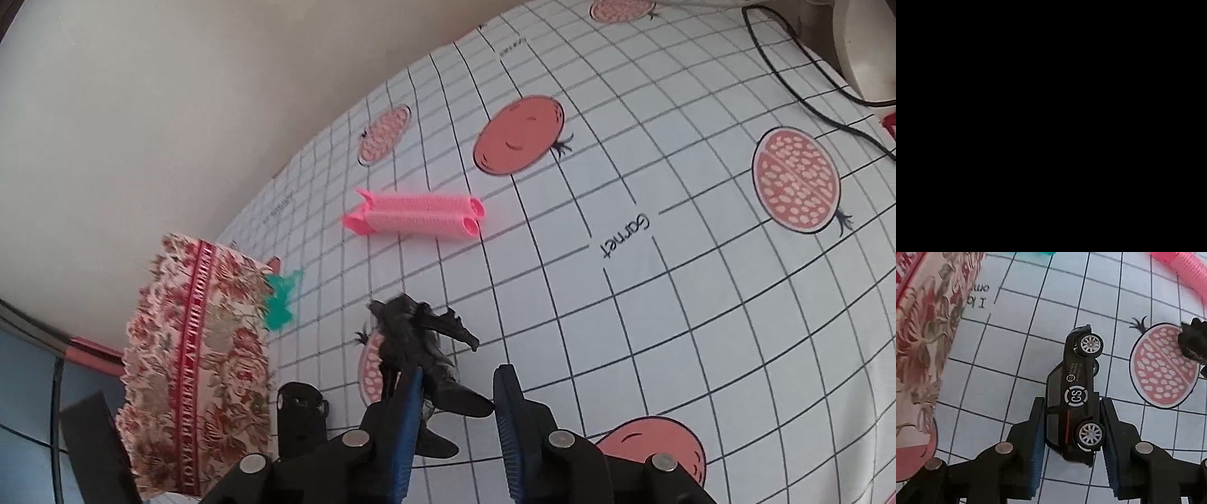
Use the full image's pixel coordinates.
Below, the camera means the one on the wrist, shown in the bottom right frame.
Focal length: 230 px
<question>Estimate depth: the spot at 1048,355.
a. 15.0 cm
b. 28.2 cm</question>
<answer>a. 15.0 cm</answer>
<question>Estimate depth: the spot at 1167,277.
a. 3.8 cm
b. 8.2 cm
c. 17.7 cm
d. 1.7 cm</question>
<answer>c. 17.7 cm</answer>
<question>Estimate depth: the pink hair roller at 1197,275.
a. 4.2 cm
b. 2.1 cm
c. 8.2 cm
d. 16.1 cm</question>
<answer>d. 16.1 cm</answer>
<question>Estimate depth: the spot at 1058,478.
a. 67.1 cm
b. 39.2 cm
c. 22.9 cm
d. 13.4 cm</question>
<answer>d. 13.4 cm</answer>
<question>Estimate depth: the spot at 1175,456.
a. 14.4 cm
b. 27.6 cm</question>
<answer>a. 14.4 cm</answer>
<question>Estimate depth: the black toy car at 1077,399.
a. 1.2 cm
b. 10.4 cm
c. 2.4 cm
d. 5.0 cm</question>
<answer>b. 10.4 cm</answer>
